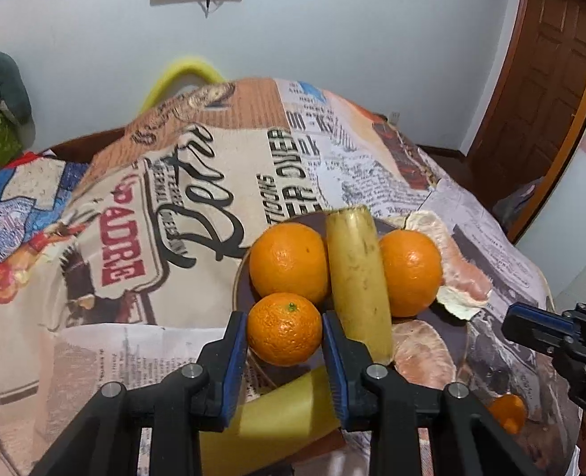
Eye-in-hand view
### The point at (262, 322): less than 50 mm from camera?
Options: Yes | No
No

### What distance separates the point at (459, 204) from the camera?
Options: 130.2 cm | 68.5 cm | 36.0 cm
36.0 cm

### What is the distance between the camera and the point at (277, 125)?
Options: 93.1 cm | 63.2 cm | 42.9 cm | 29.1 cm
42.9 cm

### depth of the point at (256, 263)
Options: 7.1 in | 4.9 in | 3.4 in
7.1 in

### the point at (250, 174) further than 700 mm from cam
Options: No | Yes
No

